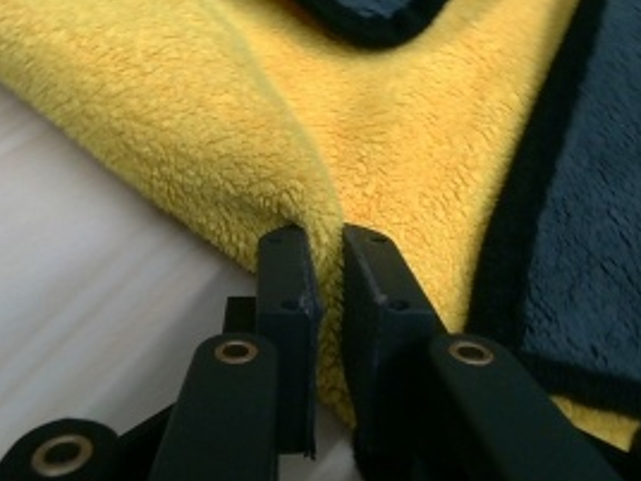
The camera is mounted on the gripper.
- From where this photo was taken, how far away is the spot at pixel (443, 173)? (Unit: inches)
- Around 4.9 in.
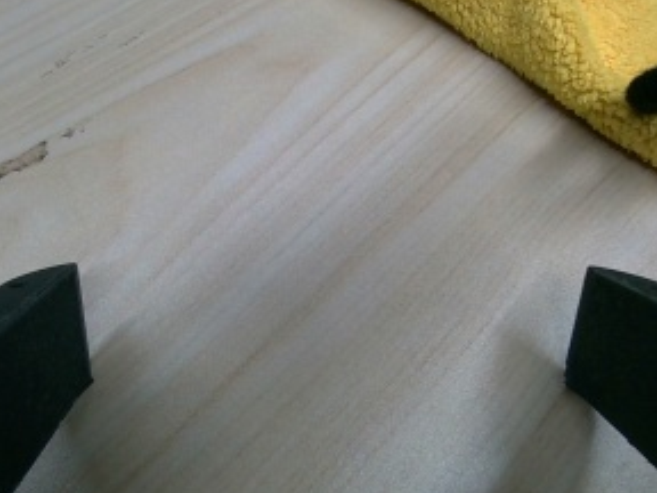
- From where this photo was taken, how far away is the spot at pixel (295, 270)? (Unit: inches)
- Around 4.3 in.
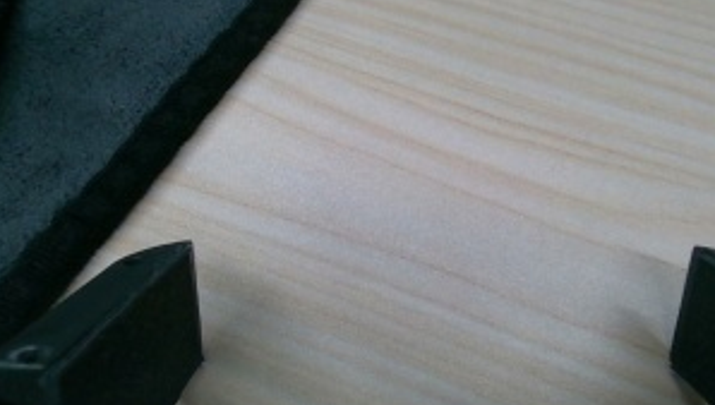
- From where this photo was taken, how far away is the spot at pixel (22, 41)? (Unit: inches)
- Around 5.4 in.
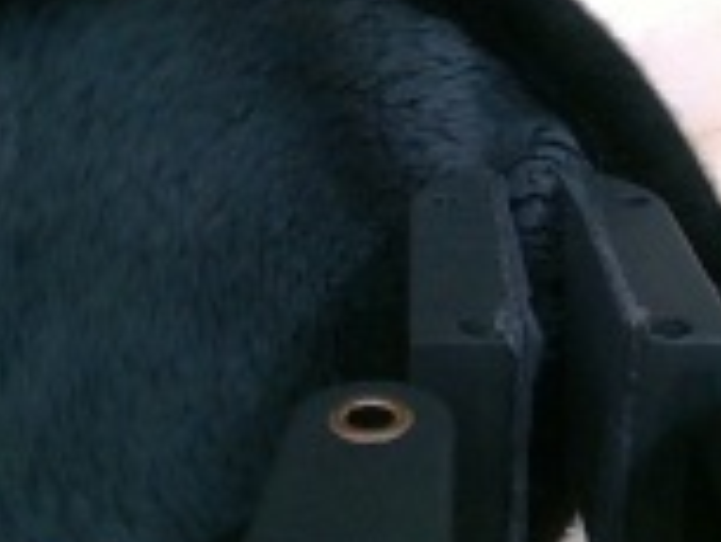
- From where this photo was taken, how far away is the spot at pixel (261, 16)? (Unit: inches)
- Around 5.1 in.
